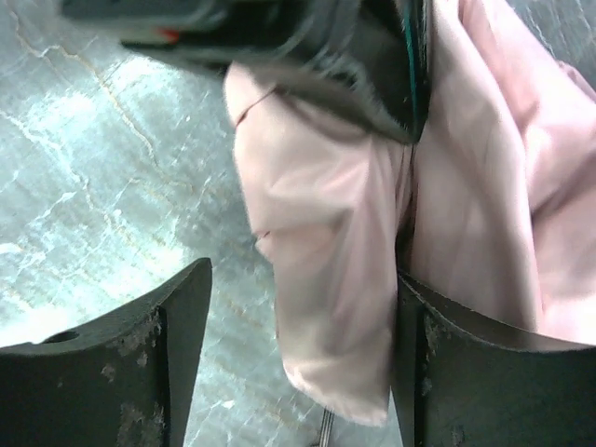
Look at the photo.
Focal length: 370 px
### Which of these two is further from the camera: point (414, 162), point (494, 83)?
point (414, 162)

### please estimate depth for point (216, 226)
(Unit: mm)
~162 mm

### Would point (300, 426) be farther from the viewpoint than point (418, 367)?
yes

